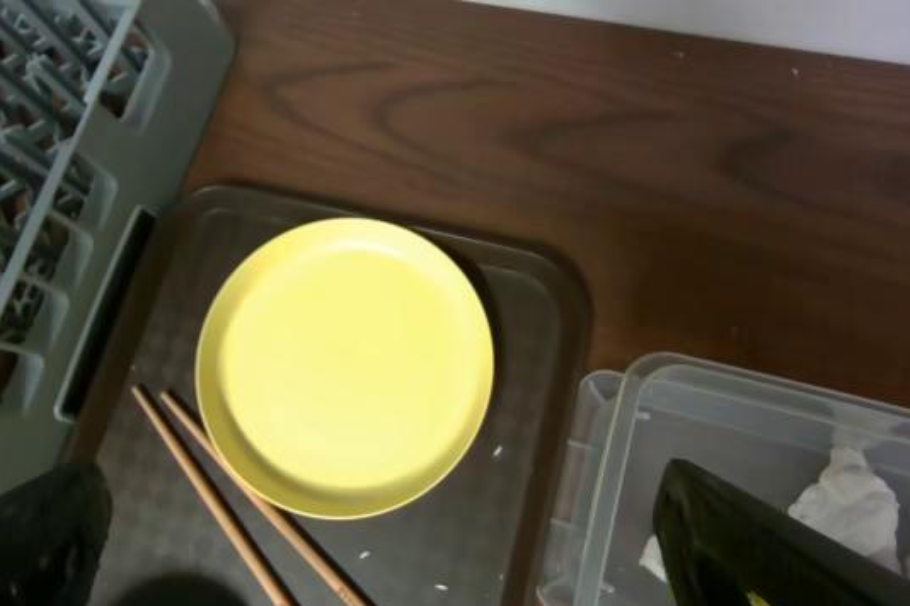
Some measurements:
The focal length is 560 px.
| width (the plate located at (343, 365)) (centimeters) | 18.5 |
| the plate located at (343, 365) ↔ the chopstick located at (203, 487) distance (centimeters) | 11.6 |
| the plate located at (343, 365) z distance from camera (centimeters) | 35.5 |
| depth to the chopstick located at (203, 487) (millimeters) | 346 |
